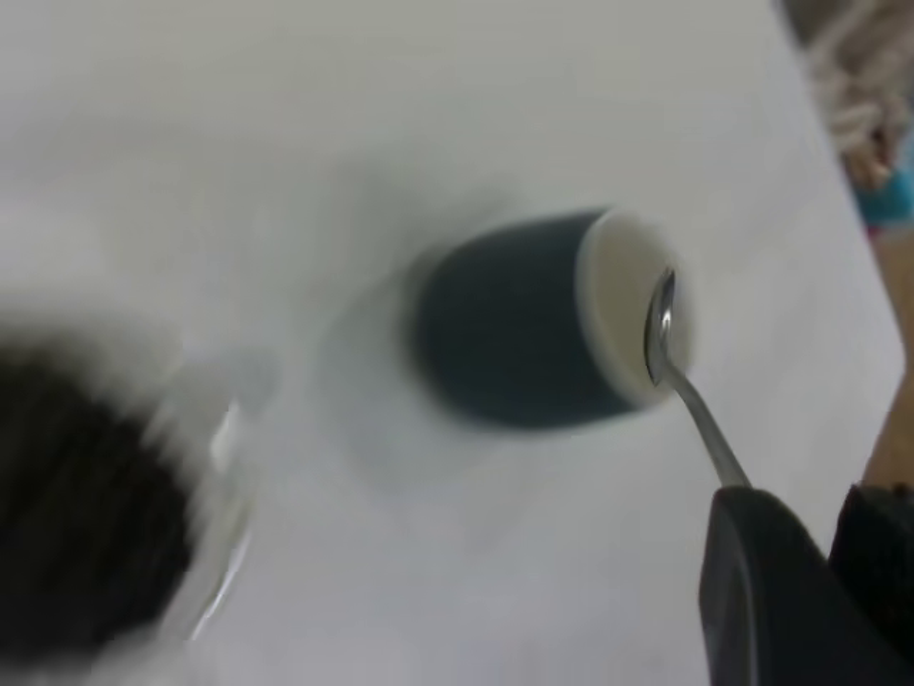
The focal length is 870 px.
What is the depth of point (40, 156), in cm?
27.0
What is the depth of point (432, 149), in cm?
40.0
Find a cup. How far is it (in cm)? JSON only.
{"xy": [531, 315], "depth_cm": 32.7}
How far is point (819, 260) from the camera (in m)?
0.731
